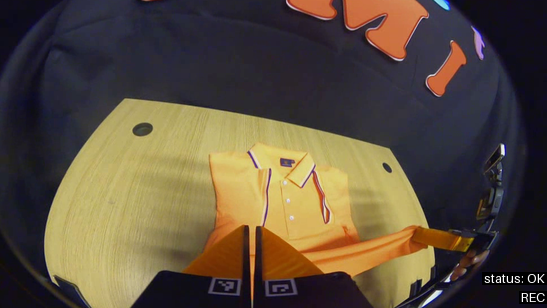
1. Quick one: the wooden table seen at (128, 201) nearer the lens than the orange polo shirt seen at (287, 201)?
Yes
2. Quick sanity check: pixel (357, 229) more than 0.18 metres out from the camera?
Yes
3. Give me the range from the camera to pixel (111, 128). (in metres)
0.376 metres
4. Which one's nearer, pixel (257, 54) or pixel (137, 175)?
Pixel (137, 175)
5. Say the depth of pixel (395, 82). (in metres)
0.439 metres
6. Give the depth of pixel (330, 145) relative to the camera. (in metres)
0.668 metres
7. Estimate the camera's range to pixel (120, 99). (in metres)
0.476 metres
